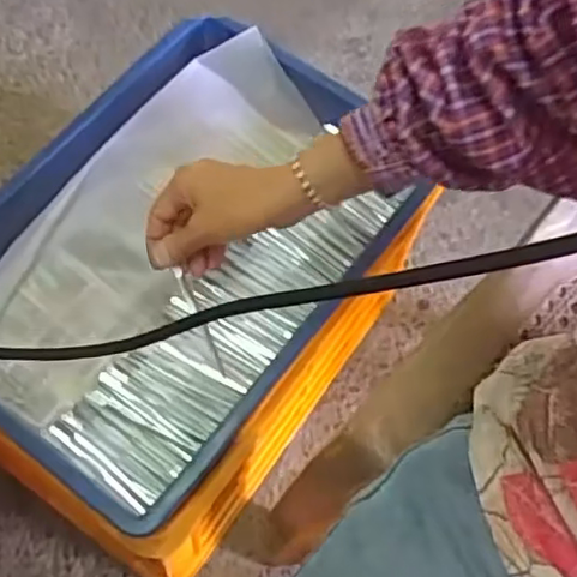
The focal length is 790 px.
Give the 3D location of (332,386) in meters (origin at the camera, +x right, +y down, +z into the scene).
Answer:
(0.051, 0.119, 0.952)

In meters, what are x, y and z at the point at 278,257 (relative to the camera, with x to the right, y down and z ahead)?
(-0.010, -0.027, 0.701)

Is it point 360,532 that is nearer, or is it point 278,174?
point 360,532

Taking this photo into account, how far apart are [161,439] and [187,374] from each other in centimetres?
5.7

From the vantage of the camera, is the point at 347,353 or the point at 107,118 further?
the point at 347,353

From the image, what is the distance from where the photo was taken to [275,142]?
77.7 centimetres

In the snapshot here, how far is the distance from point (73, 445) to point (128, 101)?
12.45 inches

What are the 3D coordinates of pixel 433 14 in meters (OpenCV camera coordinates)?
(0.212, -0.407, 1.216)

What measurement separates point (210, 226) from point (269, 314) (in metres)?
0.167

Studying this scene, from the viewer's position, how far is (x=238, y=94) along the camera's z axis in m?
0.761

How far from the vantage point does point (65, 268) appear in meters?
0.704

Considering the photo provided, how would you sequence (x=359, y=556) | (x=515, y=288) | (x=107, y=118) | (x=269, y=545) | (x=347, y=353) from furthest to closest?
(x=347, y=353)
(x=269, y=545)
(x=107, y=118)
(x=515, y=288)
(x=359, y=556)

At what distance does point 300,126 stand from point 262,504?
423 mm

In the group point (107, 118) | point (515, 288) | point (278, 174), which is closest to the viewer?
point (278, 174)

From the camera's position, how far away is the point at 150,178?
0.746 metres

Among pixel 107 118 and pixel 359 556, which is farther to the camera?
pixel 107 118

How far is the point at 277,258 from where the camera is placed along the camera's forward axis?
27.62 inches

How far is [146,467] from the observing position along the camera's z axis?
614 mm

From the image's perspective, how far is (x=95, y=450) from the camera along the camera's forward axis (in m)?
0.610

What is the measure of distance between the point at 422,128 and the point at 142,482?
1.114 feet

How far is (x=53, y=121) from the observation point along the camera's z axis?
1084 mm

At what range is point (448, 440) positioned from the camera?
0.470 meters

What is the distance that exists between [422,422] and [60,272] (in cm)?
34.9
